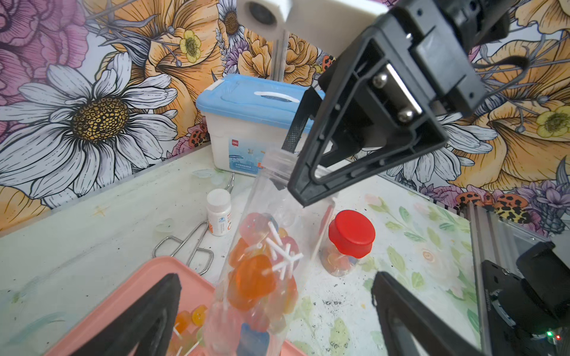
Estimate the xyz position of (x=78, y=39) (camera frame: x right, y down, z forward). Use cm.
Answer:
(-35.4, -21.9, 35.1)

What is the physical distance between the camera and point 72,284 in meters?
0.308

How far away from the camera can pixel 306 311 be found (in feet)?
1.054

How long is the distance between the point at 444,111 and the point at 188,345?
0.364 m

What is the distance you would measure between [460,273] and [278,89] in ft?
1.874

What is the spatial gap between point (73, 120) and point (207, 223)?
0.321m

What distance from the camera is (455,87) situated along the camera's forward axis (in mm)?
100

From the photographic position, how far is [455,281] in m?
0.393

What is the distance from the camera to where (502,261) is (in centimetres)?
44.0

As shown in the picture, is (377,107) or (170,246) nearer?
(377,107)

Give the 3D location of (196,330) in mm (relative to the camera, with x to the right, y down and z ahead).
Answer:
(-115, 209, 280)

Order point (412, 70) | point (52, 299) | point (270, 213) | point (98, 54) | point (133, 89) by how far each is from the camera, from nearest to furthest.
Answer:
1. point (412, 70)
2. point (270, 213)
3. point (52, 299)
4. point (98, 54)
5. point (133, 89)

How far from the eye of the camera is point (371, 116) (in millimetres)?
114

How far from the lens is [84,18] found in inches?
13.64

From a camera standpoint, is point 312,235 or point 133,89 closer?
point 312,235

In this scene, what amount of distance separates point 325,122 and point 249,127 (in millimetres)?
359

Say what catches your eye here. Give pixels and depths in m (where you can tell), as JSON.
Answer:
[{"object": "small white bottle", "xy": [218, 211], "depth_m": 0.361}, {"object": "blue-lidded box", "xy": [247, 101], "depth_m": 0.463}, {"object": "clear jar", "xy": [262, 246]}, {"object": "red lid", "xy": [352, 234], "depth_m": 0.315}]

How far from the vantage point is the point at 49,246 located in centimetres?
34.6
